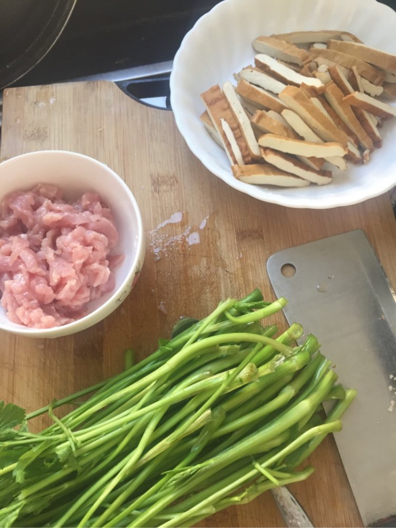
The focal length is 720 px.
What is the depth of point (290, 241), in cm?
58.6
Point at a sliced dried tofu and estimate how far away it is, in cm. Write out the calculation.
Position in the image: (302, 146)
Edges: (258, 141), (346, 151)
Apparent span = sqrt((346 - 258)^2 + (151 - 141)^2) = 89 px
True span: about 6.9 cm
Depth = focal length * true span / apparent span = 720 * 6.9 / 89 = 55.8 cm
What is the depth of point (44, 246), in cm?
52.2
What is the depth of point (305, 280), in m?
0.570
